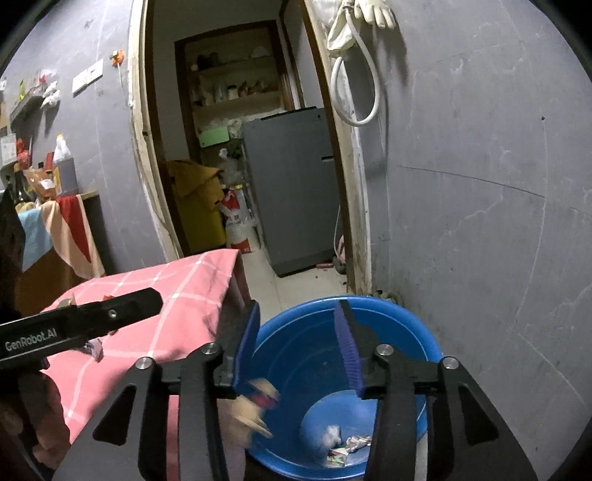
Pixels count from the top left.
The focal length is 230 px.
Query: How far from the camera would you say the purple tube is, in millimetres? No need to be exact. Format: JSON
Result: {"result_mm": null}
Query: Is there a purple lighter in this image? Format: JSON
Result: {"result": false}
Query: Say the depth of the basin at [389, 307]. I need it in millimetres. No need to be exact. Format: JSON
Result: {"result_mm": 299}
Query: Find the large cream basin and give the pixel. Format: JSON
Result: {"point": null}
